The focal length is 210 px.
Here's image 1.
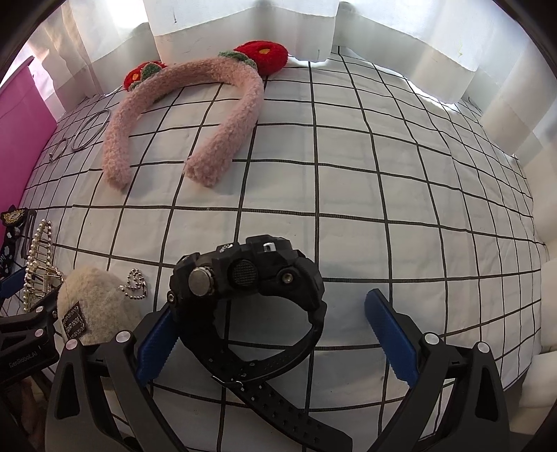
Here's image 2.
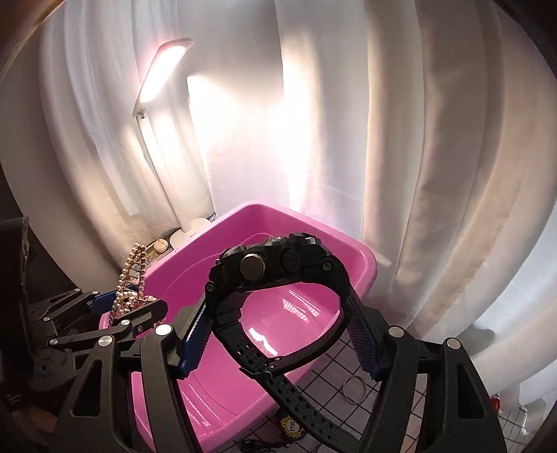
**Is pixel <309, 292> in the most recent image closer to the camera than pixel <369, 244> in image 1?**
nope

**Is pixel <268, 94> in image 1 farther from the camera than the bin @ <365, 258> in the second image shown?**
nope

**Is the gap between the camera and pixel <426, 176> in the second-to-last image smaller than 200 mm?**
yep

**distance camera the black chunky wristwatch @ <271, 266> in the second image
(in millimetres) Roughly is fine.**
82 mm

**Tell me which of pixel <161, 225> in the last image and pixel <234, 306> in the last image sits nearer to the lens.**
pixel <234, 306> in the last image

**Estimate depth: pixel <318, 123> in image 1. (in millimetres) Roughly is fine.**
155 mm

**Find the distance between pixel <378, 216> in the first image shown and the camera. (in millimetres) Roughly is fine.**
127 mm

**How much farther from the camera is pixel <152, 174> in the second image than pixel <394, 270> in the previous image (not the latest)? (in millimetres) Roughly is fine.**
362 mm

